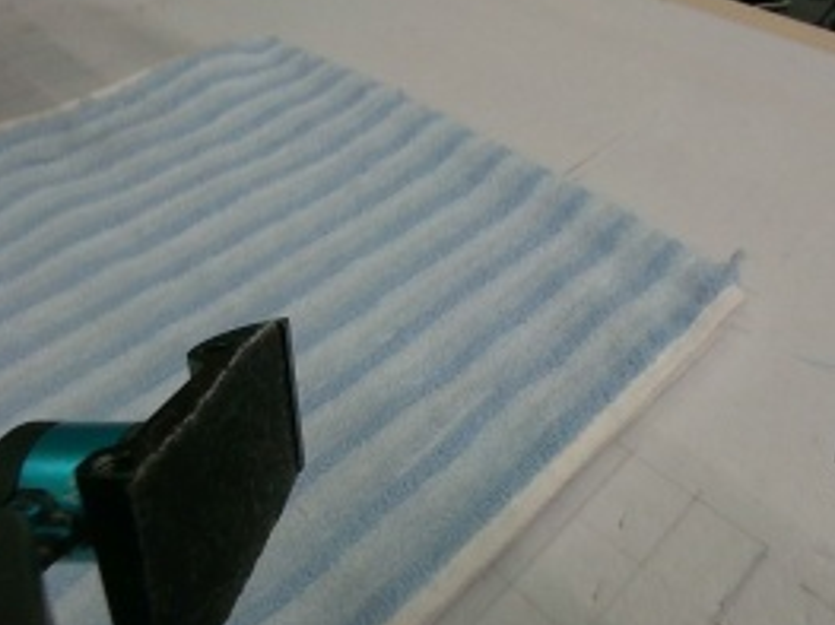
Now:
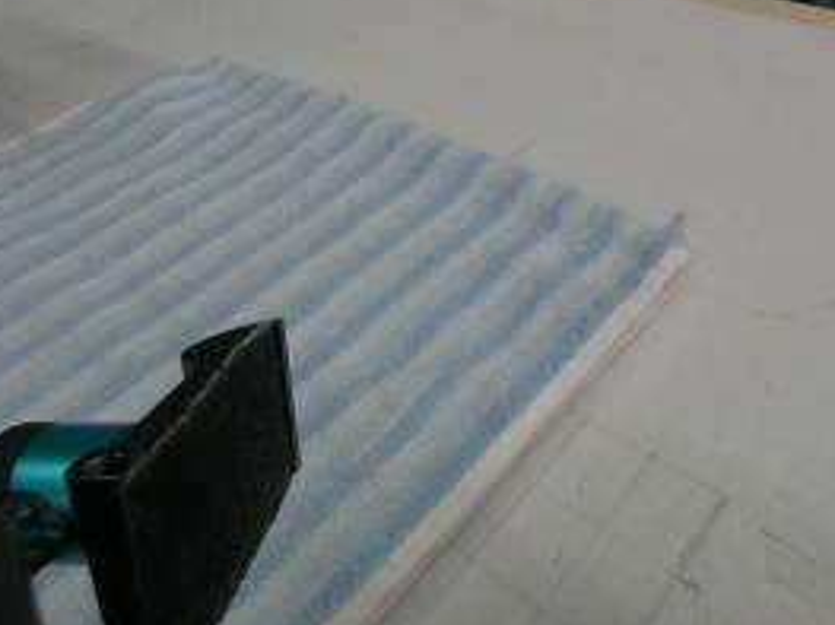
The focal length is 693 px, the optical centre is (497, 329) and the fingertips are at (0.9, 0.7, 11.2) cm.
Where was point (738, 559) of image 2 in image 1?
[776, 613]
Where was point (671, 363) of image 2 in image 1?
[721, 404]
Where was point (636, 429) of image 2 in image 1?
[682, 469]
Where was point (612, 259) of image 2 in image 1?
[667, 291]
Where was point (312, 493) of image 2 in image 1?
[357, 502]
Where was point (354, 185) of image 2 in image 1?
[410, 186]
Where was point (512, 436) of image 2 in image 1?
[561, 464]
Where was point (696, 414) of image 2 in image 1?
[743, 459]
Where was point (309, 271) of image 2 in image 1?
[362, 271]
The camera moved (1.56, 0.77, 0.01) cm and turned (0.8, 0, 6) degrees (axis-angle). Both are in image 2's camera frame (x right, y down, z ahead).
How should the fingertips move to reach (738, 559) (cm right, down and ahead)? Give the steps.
Match in image 1: (776, 613)
Lens distortion: small
Corrected for the turn = (776, 613) rotated by (-0.8, 0, -6) degrees = (806, 593)
Shift in x = 806 − 738 = 68 px
Pixels from centre = 806 − 497 = 309 px
Depth = (focal length × move right − pixels from centre × move ahead) ÷ shift = (693 × 1.56 − 309 × 0.01) ÷ 68 = (1081.08 − 3.09) ÷ 68 = 1077.99 ÷ 68 = 15.9 cm
Right of the camera = (x − centre x) × depth ÷ focal length = (738 − 497) × 15.9 ÷ 693 = 5.5 cm
Down from the camera = (y − centre y) × depth ÷ focal length = (559 − 329) × 15.9 ÷ 693 = 5.3 cm
From the fingertips = (right, down, depth) − fingertips = (5.5, 5.3, 15.9) − (0.9, 0.7, 11.2) = (4.6, 4.6, 4.7) cm
Would the fingertips close on that exact spot? no
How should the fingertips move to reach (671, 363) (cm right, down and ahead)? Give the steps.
Match in image 1: (721, 404)
Lens distortion: small
Corrected for the turn = (721, 404) rotated by (-0.8, 0, -6) degrees = (728, 390)
Shift in x = 728 − 671 = 57 px
Pixels from centre = 728 − 497 = 231 px
Depth = (focal length × move right − pixels from centre × move ahead) ÷ shift = (693 × 1.56 − 231 × 0.01) ÷ 57 = (1081.08 − 2.31) ÷ 57 = 1078.77 ÷ 57 = 18.9 cm
Right of the camera = (x − centre x) × depth ÷ focal length = (671 − 497) × 18.9 ÷ 693 = 4.7 cm
Down from the camera = (y − centre y) × depth ÷ focal length = (363 − 329) × 18.9 ÷ 693 = 0.9 cm
From the fingertips = (right, down, depth) − fingertips = (4.7, 0.9, 18.9) − (0.9, 0.7, 11.2) = (3.8, 0.2, 7.7) cm
Would the fingertips close on that exact spot? no
